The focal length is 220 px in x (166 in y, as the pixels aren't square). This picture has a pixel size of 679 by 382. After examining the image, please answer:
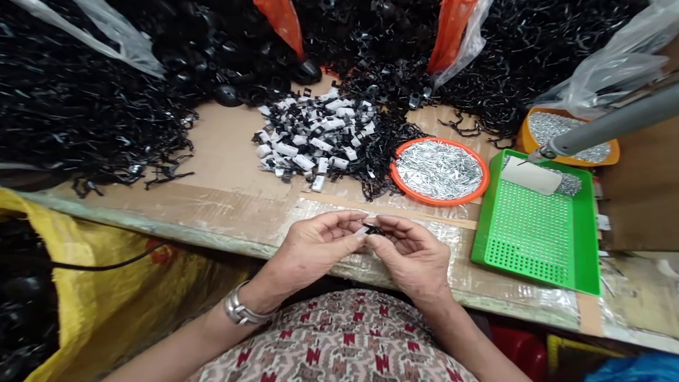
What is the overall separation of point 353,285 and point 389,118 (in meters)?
0.395

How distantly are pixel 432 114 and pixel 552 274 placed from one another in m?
0.394

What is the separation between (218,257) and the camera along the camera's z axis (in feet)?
1.877

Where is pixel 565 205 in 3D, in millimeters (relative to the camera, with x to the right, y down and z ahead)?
(367, 32, 324)

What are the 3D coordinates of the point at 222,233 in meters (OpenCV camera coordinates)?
(-0.156, 0.075, 0.306)

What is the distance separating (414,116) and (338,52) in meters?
0.245

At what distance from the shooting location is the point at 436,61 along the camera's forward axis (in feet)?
1.197

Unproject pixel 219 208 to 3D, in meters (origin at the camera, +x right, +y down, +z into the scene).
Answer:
(-0.170, 0.032, 0.325)

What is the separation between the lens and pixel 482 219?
0.303m

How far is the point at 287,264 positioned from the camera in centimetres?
21.1

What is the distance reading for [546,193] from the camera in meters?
0.327

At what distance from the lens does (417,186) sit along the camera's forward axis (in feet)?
1.076

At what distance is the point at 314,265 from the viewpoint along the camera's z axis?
0.697 ft

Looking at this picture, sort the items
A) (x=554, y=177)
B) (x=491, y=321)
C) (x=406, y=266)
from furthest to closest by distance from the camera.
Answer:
(x=491, y=321) → (x=554, y=177) → (x=406, y=266)

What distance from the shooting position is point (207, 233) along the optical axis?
0.308 meters

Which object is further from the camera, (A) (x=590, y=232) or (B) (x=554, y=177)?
(B) (x=554, y=177)

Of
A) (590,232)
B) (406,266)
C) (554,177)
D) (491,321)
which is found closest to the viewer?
(406,266)

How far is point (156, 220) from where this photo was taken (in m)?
0.318

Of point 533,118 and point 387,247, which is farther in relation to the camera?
point 533,118

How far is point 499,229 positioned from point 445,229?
0.079 m

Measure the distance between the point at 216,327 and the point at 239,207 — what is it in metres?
0.181

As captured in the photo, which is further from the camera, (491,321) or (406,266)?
(491,321)

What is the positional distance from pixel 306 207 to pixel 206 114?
0.966 ft
